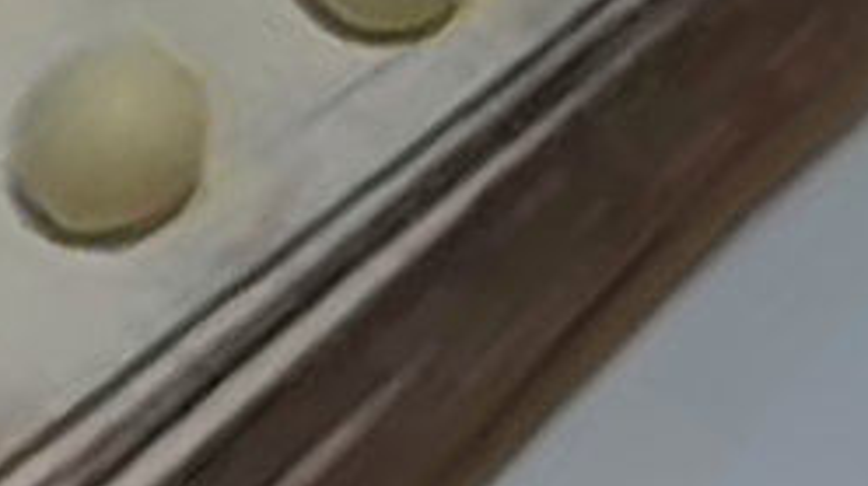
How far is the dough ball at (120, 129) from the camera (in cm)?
60.2
